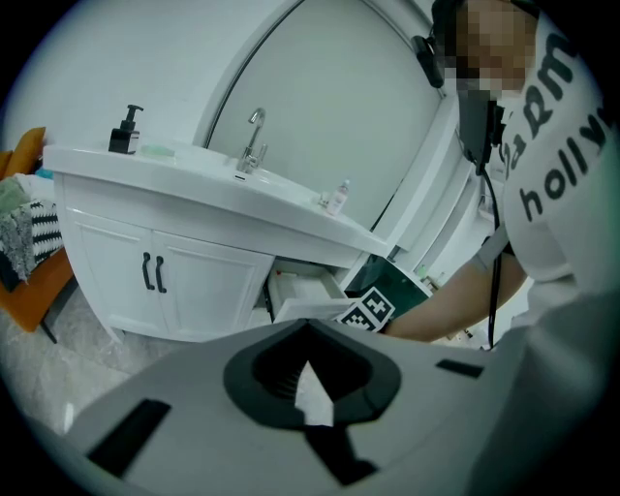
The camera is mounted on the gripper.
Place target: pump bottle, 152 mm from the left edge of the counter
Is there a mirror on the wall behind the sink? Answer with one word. Yes
Is the surface at (209,126) further away from the camera than the surface at (368,136)? True or false? false
Checking: how far is the faucet near (255,135) from my camera right now? About 49.9 cm from the camera.
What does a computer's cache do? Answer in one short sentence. It keeps frequently used data close at hand so it can be reached faster.
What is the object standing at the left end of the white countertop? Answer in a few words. A dark pump bottle
Depth estimate for the surface at (424,221), please. The camera is 180.5 cm from the surface at (424,221).
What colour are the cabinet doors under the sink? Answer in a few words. White
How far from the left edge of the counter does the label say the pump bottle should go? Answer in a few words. 152 mm
Next: depth of the surface at (424,201) minus depth of the surface at (388,226). Estimated 21.2 cm.
